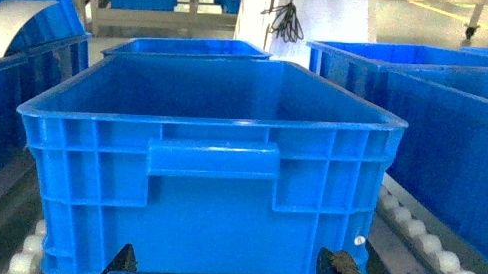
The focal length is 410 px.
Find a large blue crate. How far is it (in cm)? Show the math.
Pixel: (194, 160)
Endpoints: (38, 169), (391, 162)
Size in the image = √((391 - 38)² + (169 - 162)²) = 353 px
Real size ≈ 29.1 cm
Distance = focal length × real size / size in the image = 410 × 29.1 / 353 = 33.8 cm
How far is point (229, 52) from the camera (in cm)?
110.8
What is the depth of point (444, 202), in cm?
50.9
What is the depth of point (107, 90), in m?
0.624
